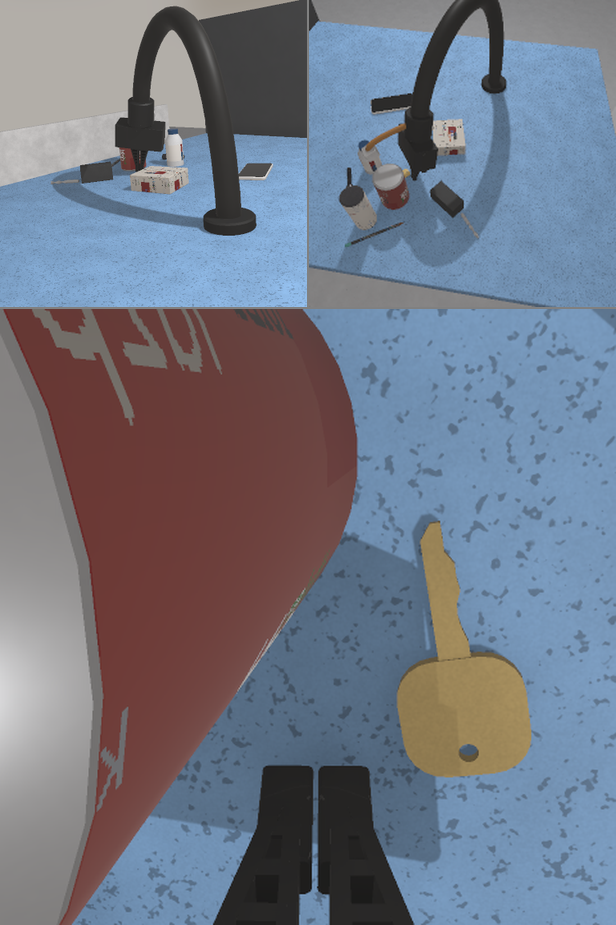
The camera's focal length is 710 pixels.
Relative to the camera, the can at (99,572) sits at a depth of 32 mm.
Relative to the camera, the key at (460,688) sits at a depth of 138 mm.
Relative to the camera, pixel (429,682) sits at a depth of 138 mm.
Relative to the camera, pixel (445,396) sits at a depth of 125 mm.
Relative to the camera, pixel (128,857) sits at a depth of 168 mm.
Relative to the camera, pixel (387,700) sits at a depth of 144 mm.
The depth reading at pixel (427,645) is 139 mm.
